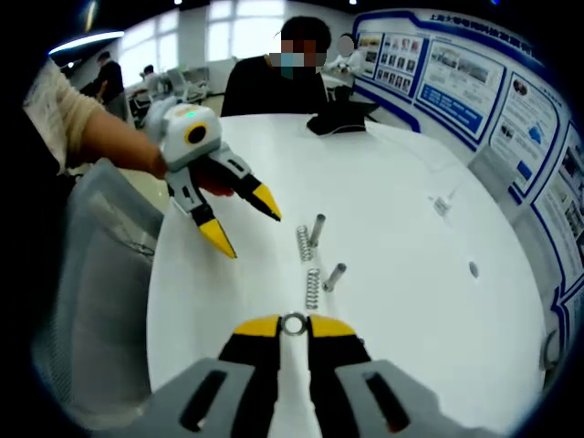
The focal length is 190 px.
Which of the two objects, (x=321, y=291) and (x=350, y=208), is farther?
(x=350, y=208)

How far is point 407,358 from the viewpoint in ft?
0.584

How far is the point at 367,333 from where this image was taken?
0.666 ft

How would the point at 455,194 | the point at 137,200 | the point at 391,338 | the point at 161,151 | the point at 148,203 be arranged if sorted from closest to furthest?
the point at 161,151
the point at 391,338
the point at 137,200
the point at 148,203
the point at 455,194

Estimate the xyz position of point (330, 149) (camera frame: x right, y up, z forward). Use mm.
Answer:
(95, 204, 474)

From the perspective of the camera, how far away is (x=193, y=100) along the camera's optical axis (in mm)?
1827

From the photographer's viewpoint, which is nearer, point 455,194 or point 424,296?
point 424,296

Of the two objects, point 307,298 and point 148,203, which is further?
point 148,203

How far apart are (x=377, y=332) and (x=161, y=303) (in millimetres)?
286

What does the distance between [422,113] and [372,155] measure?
241.5cm

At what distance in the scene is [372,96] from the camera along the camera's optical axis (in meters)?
2.760

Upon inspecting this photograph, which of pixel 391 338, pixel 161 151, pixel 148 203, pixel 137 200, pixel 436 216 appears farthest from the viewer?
pixel 436 216

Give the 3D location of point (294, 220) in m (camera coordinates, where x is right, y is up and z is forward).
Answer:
(-0.001, 0.009, 0.307)

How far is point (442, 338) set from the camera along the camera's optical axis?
0.624 feet

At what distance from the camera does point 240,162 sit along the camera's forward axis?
228 millimetres

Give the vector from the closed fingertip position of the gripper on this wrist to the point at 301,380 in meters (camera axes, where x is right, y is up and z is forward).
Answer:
(0.003, -0.111, 0.037)

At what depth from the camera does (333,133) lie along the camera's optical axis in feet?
1.793

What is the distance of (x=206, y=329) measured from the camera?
7.38 inches

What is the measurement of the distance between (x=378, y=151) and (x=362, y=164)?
0.132m

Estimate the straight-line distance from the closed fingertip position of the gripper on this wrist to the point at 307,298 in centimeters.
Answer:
10.7

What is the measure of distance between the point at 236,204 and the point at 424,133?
273.6 centimetres

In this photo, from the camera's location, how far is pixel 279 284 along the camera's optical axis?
23.8 cm

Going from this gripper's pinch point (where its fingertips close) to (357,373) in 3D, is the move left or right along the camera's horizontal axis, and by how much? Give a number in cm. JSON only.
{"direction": "right", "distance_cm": 1.7}

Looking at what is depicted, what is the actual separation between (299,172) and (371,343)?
1.110 feet

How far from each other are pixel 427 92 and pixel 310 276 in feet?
9.352

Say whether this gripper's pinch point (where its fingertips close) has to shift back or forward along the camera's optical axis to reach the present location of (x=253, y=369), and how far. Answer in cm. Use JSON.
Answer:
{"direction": "back", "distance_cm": 7.5}

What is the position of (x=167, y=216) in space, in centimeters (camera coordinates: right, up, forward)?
(-22.5, 1.6, 28.4)
